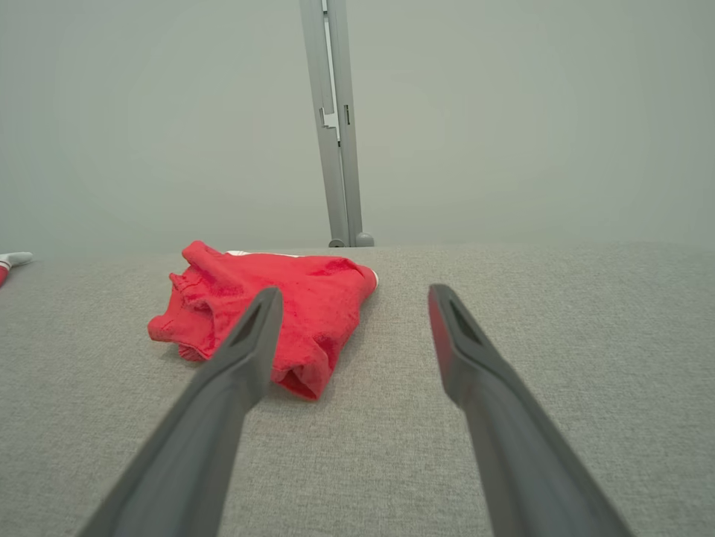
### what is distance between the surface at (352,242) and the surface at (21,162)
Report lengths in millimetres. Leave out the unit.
786

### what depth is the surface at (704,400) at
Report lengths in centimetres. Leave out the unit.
23.4

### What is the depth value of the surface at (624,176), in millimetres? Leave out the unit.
695

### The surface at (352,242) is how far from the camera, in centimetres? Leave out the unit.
81.9

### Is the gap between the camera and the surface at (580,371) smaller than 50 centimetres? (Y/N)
Y.

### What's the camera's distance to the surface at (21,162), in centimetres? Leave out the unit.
79.1

